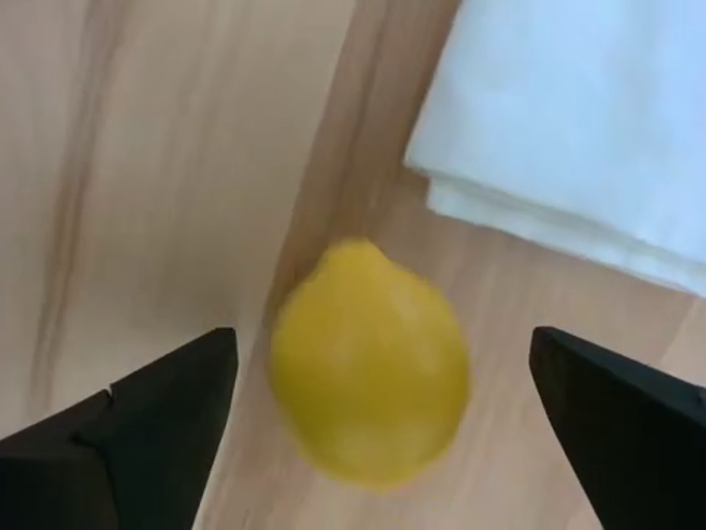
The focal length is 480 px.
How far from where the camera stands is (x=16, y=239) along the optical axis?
9.4cm

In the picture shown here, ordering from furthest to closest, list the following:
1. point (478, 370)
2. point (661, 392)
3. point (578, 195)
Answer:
1. point (478, 370)
2. point (578, 195)
3. point (661, 392)

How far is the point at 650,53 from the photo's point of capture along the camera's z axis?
114 mm

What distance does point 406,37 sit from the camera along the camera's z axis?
10.4 centimetres

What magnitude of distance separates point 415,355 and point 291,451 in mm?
57

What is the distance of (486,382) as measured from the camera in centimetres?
14.5

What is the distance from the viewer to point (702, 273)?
0.449ft

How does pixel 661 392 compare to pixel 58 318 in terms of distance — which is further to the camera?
pixel 58 318

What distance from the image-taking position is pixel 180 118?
9.6cm

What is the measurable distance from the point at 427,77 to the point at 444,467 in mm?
117

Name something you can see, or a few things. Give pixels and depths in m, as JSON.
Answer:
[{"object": "lemon", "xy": [371, 362], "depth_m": 0.095}]

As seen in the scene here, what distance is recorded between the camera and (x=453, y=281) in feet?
0.422

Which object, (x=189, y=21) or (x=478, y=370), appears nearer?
(x=189, y=21)

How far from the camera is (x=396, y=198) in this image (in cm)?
11.5

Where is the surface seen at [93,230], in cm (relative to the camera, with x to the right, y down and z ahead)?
(-5.4, -0.7, 9.7)

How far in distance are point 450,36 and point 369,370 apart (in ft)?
0.234

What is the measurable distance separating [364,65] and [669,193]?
8.8cm

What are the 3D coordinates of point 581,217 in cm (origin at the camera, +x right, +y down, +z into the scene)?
(5.8, -1.2, 12.2)
